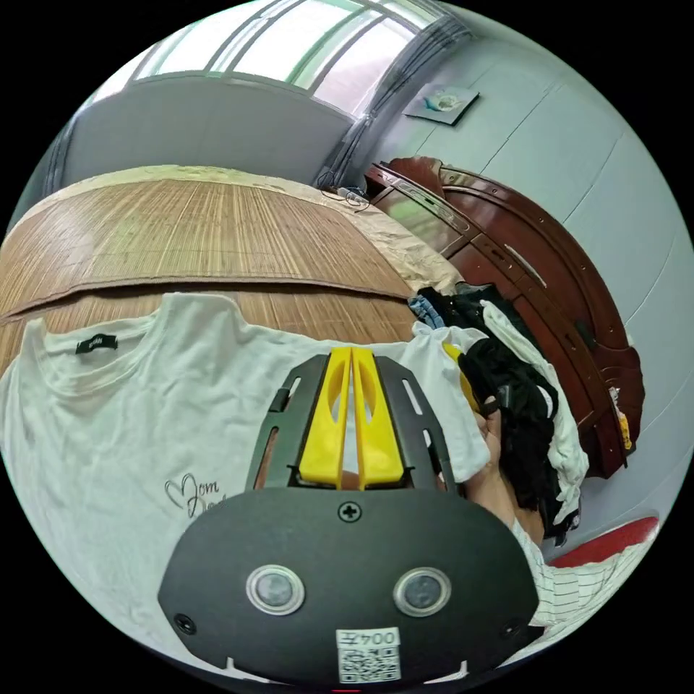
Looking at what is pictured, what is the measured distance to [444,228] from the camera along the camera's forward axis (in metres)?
1.20

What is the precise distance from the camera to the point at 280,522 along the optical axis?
4.2 centimetres

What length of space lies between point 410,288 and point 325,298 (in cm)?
48.8

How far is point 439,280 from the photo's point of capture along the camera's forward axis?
106.2 centimetres

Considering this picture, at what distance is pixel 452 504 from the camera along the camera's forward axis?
4.6 cm

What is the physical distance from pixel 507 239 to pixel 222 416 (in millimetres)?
1745

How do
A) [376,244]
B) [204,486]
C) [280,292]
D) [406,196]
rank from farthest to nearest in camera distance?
1. [406,196]
2. [376,244]
3. [280,292]
4. [204,486]

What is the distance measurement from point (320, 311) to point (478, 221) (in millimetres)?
1538

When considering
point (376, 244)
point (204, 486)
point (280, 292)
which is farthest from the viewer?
point (376, 244)

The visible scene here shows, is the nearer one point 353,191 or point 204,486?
point 204,486

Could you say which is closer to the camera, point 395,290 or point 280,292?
point 280,292

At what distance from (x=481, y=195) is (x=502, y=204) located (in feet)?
0.63

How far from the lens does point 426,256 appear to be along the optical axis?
1.14 m

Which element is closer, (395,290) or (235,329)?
(235,329)

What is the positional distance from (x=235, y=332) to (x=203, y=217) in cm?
50.2

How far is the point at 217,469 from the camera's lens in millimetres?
197

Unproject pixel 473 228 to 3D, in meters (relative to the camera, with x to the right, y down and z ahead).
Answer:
(0.841, -0.852, 1.085)

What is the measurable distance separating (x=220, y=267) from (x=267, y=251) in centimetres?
15.4

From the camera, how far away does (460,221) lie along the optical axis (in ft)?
3.72

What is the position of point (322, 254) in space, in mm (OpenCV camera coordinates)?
(-87, -328, 621)

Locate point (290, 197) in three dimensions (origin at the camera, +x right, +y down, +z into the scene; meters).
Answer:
(-0.337, -0.890, 0.935)

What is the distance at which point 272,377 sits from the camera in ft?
1.01

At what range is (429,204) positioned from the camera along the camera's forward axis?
50.21 inches
